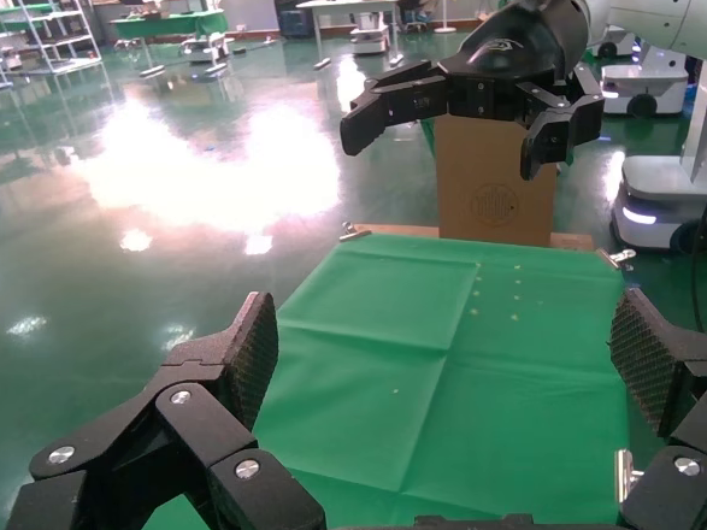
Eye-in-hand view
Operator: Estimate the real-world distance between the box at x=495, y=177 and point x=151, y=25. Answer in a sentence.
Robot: The straight-line distance between the box at x=495, y=177 and point x=151, y=25 is 5.12 metres.
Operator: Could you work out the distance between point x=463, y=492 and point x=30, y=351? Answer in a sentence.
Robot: The straight-line distance between point x=463, y=492 and point x=30, y=351 is 1.93 metres.
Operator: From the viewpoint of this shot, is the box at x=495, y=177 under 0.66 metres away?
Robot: No.
